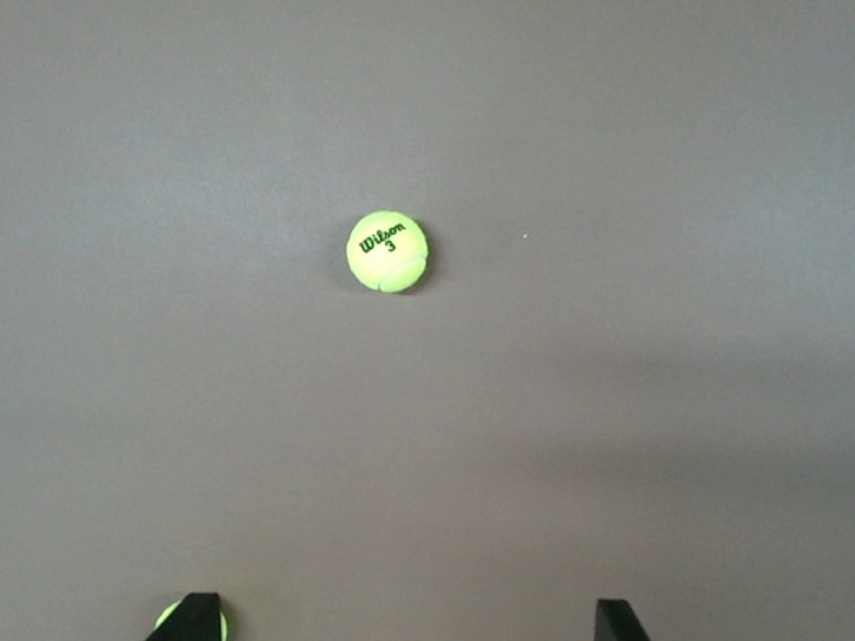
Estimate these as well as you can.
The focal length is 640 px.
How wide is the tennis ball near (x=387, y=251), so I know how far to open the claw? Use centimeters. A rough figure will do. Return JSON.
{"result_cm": 7}
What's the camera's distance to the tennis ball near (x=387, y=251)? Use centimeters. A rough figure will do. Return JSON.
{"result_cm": 52}
